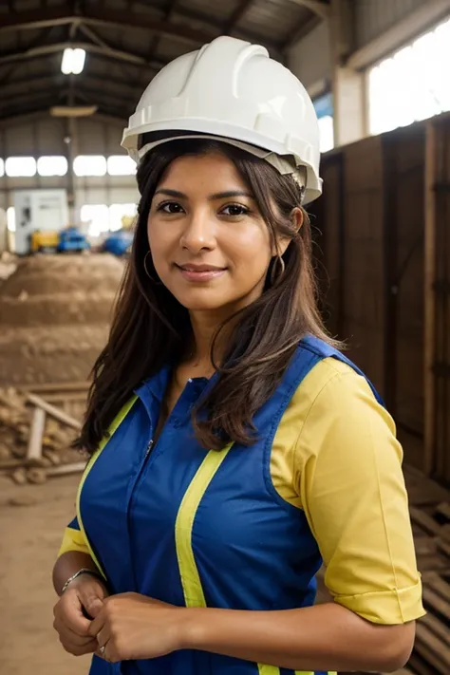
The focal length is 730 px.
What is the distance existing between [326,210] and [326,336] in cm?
737

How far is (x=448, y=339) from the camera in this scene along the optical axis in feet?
19.5

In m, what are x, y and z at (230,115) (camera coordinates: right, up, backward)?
(0.01, 0.43, -1.40)

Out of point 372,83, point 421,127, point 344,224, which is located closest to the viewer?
point 421,127

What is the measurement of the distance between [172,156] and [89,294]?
1084 cm

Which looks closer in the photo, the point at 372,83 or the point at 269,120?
the point at 269,120

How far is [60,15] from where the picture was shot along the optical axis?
1518cm

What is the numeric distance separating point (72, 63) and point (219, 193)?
1497 centimetres

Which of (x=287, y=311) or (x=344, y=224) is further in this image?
(x=344, y=224)

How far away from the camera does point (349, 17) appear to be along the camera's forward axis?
36.8 feet

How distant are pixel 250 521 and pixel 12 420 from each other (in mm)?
7695

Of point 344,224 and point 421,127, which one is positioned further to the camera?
point 344,224

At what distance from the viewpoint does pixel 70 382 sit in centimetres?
1041

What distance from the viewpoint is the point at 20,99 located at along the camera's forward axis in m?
26.1

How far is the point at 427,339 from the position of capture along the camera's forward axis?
6117mm

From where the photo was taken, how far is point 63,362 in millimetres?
10516

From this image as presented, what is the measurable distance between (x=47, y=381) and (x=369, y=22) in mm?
6941

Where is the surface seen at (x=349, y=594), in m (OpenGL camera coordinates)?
(0.21, -0.44, -1.24)

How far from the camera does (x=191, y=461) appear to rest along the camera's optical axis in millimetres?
1367

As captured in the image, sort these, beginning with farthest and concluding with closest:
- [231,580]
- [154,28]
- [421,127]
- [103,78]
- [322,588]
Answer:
[103,78]
[154,28]
[421,127]
[322,588]
[231,580]

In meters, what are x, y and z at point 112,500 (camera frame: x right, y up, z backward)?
(-0.22, -0.32, -1.45)

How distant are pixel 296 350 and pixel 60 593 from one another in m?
0.78

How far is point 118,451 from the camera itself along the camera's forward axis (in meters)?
1.52
